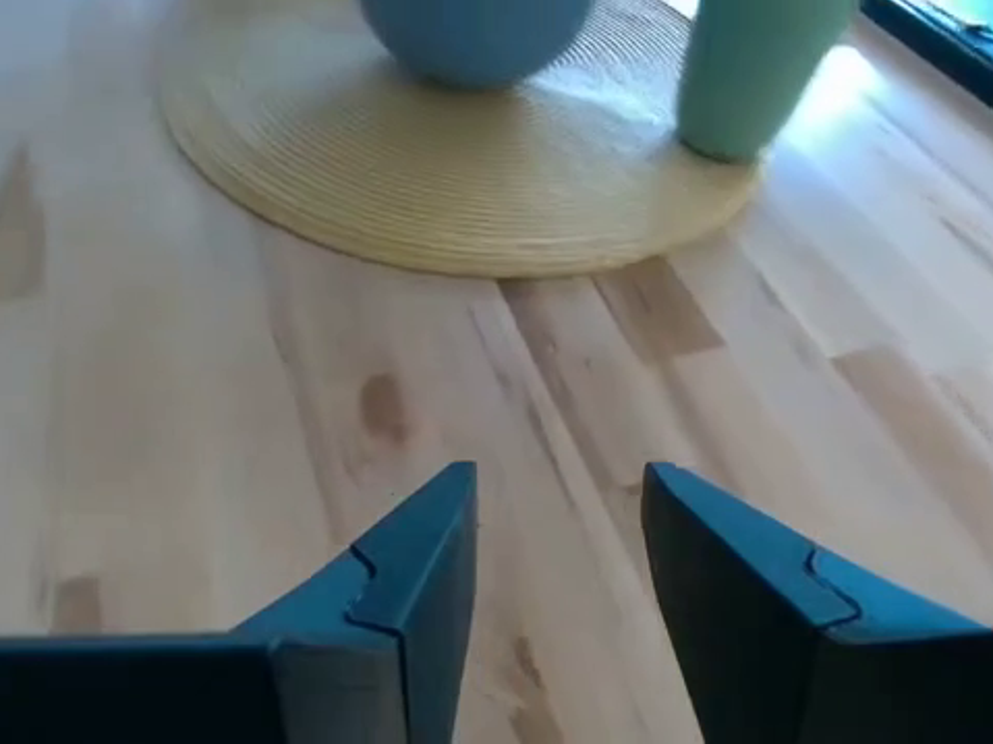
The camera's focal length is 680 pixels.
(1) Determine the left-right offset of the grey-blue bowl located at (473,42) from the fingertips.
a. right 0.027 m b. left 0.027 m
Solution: b.
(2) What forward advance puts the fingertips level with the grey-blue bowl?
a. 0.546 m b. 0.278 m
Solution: b.
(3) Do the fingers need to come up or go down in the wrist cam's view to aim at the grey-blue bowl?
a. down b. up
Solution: b.
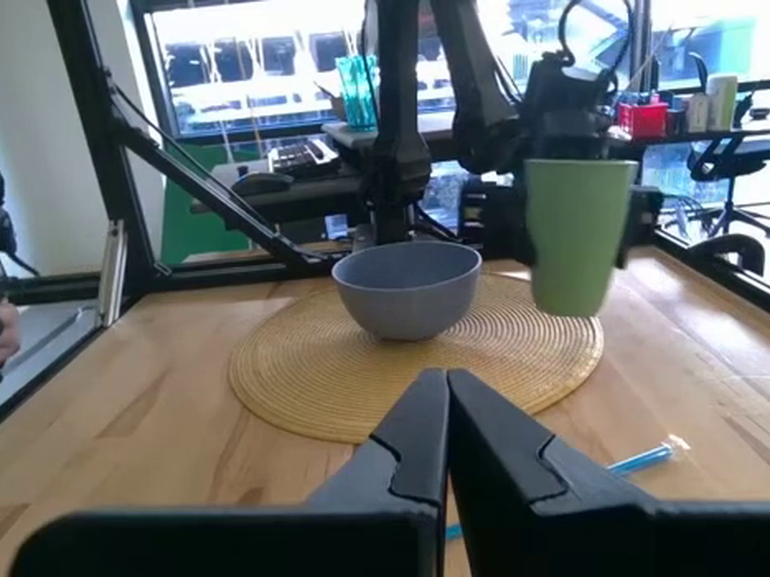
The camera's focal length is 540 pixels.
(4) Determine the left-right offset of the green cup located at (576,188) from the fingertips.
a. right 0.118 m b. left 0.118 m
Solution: a.
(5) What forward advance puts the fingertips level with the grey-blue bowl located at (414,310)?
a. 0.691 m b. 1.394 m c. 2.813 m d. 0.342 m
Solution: d.
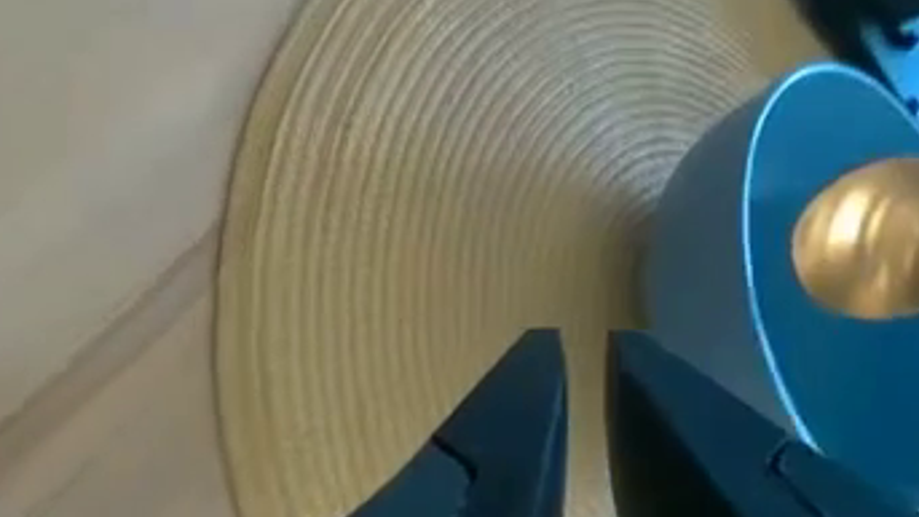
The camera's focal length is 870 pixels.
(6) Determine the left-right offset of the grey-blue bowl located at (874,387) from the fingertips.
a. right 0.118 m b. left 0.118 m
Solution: a.
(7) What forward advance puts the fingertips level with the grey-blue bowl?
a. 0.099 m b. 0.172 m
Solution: b.
